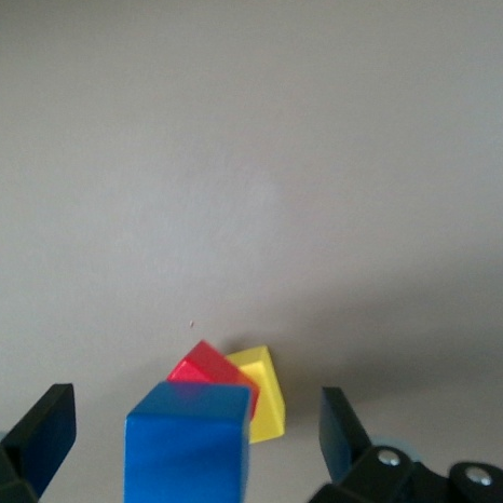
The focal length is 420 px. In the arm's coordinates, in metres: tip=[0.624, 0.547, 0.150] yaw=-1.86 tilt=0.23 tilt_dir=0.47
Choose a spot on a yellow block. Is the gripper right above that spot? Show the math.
Yellow block: pixel (264, 393)
Going straight down, the gripper lands at: (201, 397)
Error right in the picture ≈ 0.016 m
Error up in the picture ≈ -0.030 m
Picture right, in the arm's axes = (cos(yaw), sin(yaw)) = (cos(-1.86), sin(-1.86)) = (-0.285, -0.958)
Picture up, in the arm's axes = (-sin(yaw), cos(yaw)) = (0.958, -0.285)
Move = error right × picture right + error up × picture up = 0.016 × (-0.285, -0.958) + (-0.030) × (0.958, -0.285) = (-0.033, -0.007) m
Target = tip + move = (0.624, 0.547) + (-0.033, -0.007) = (0.591, 0.540) m
Distance to move = √((-0.033)² + (-0.007)²) = 0.034 m
Lined up (within 0.02 m)? 0.034 ≥ 0.02, so no
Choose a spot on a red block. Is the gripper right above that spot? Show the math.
Red block: pixel (206, 369)
Going straight down, the gripper lands at: (201, 397)
Error right in the picture ≈ -0.012 m
Error up in the picture ≈ -0.006 m, ignoring height (the point only appears above the landing spot because of the viewpoint)
Picture right, in the arm's axes = (cos(yaw), sin(yaw)) = (cos(-1.86), sin(-1.86)) = (-0.285, -0.958)
Picture up, in the arm's axes = (-sin(yaw), cos(yaw)) = (0.958, -0.285)
Move = error right × picture right + error up × picture up = -0.012 × (-0.285, -0.958) + (-0.006) × (0.958, -0.285) = (-0.002, 0.013) m
Target = tip + move = (0.624, 0.547) + (-0.002, 0.013) = (0.622, 0.560) m
Distance to move = √((-0.002)² + 0.013²) = 0.013 m
Lined up (within 0.02 m)? 0.013 < 0.02, so yes
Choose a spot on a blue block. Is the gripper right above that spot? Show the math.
Blue block: pixel (189, 444)
Going straight down, the gripper lands at: (201, 397)
Error right in the picture ≈ -0.002 m
Error up in the picture ≈ -0.013 m
Picture right, in the arm's axes = (cos(yaw), sin(yaw)) = (cos(-1.86), sin(-1.86)) = (-0.285, -0.958)
Picture up, in the arm's axes = (-sin(yaw), cos(yaw)) = (0.958, -0.285)
Move = error right × picture right + error up × picture up = -0.002 × (-0.285, -0.958) + (-0.013) × (0.958, -0.285) = (-0.012, 0.006) m
Target = tip + move = (0.624, 0.547) + (-0.012, 0.006) = (0.612, 0.553) m
Distance to move = √((-0.012)² + 0.006²) = 0.013 m
Lined up (within 0.02 m)? 0.013 < 0.02, so yes
